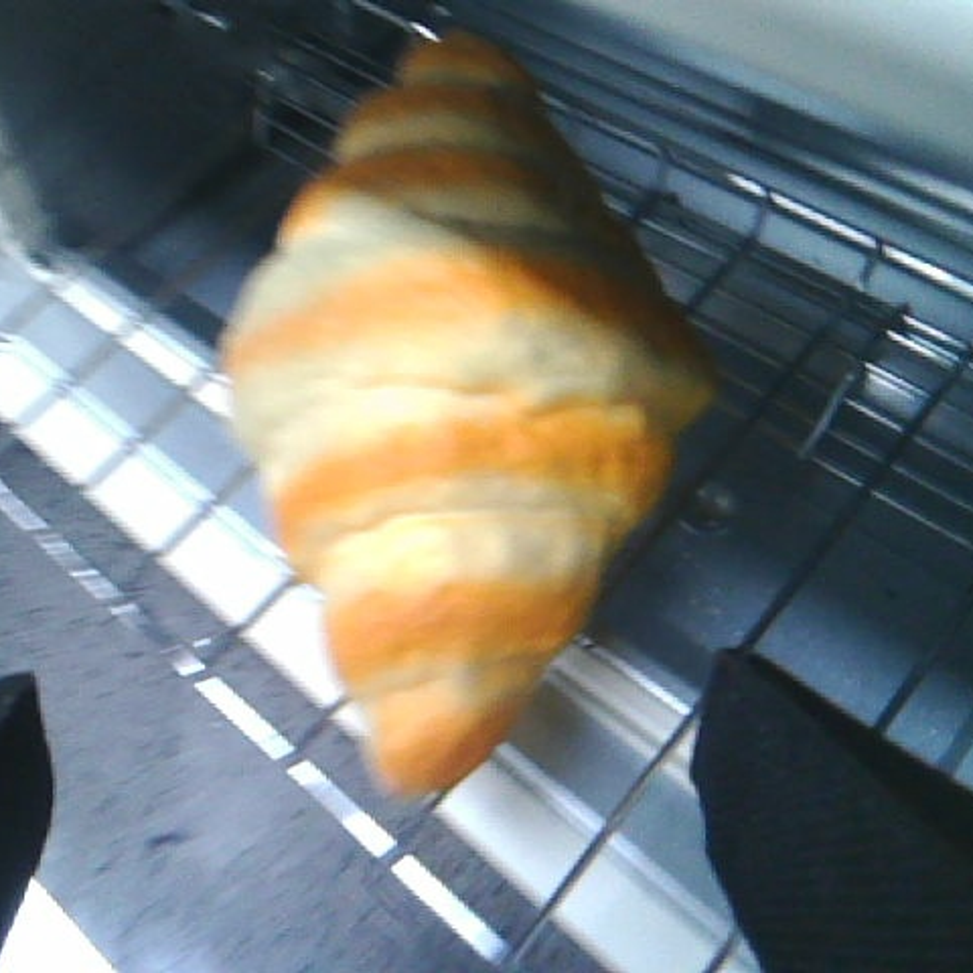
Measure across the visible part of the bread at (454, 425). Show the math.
Real size ≈ 8.4 cm
Edge pixels: (246, 287), (622, 538)
Size in pixels = √((622 - 246)² + (538 - 287)²) = 452 px
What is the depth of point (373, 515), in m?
0.16
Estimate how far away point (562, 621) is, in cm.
16.4
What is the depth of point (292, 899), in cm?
22.9
